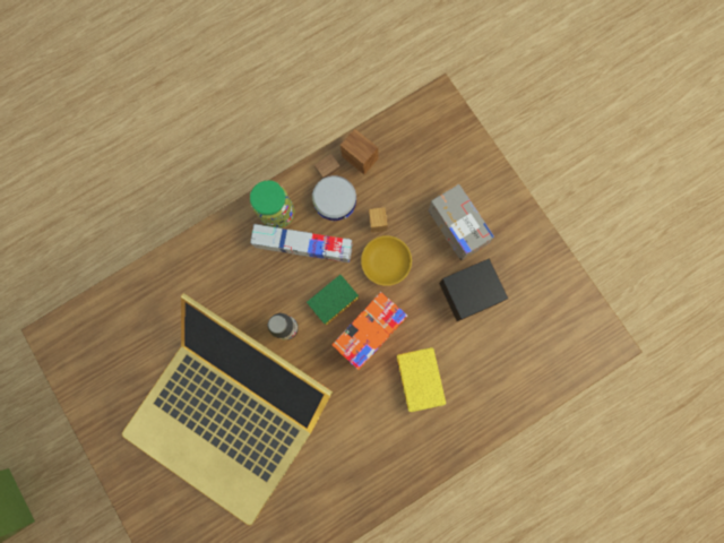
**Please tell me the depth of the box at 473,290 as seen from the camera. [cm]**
108.3 centimetres.

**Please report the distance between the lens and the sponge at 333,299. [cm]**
112.8 centimetres.

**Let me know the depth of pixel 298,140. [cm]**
206.8 centimetres.

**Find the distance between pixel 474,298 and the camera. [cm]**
108.1 centimetres.

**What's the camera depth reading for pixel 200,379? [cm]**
112.4 centimetres.

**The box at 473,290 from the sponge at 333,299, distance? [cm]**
26.4 centimetres.

